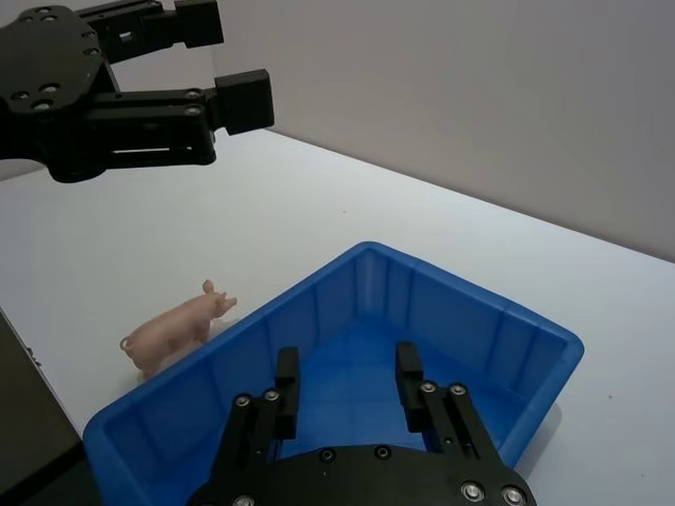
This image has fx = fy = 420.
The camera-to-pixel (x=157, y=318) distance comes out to 0.313 m.
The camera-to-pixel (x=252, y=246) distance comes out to 0.484 m.
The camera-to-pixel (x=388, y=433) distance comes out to 0.285 m.
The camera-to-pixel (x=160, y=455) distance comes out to 0.256 m.
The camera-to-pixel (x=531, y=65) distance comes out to 0.443 m.
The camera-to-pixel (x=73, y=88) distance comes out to 0.126 m.
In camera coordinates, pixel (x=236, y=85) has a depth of 0.137 m.
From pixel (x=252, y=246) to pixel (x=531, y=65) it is 0.365 m.
